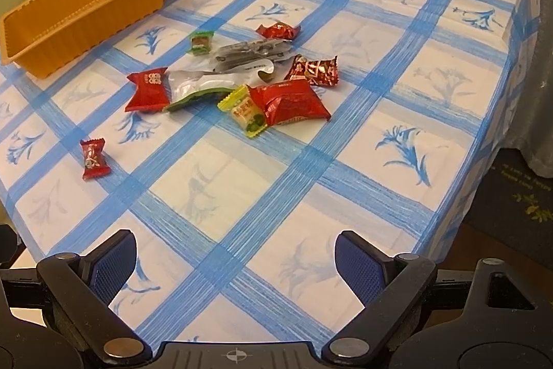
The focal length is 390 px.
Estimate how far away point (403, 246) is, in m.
0.25
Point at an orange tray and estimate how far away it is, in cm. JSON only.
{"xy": [66, 26], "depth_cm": 45.6}
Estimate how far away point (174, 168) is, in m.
0.35
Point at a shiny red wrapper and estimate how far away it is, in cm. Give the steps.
Location: (289, 100)
Opposite edges: (258, 105), (319, 98)
Span in pixels = sqrt((319 - 258)**2 + (105 - 98)**2) = 61 px
Physical span ~ 5.5 cm
Depth = focal length * physical span / span in pixels = 390 * 5.5 / 61 = 35.2 cm
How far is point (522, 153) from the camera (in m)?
0.97
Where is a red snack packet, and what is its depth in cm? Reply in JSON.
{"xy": [149, 98], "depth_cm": 39.7}
